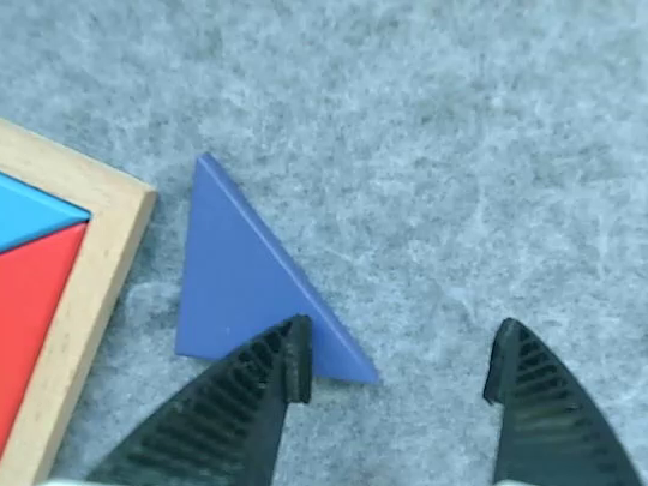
Query: Range to the dark blue triangle located at <237, 273>?
[a] 127 millimeters [b] 210 millimeters
Result: a
Query: distance the spot at pixel <46, 130> and the dark blue triangle located at <237, 273>
[a] 13 millimeters [b] 27 millimeters [c] 57 millimeters
Result: c
Query: How far from the spot at pixel <429, 382> is the spot at pixel <355, 75>?
[a] 76 millimeters [b] 160 millimeters
Result: a
Query: Camera distance of the spot at pixel <46, 130>?
[a] 71 millimeters [b] 131 millimeters
Result: b
Query: Need depth of the spot at pixel <429, 382> from the camera.
[a] 281 millimeters [b] 133 millimeters
Result: b
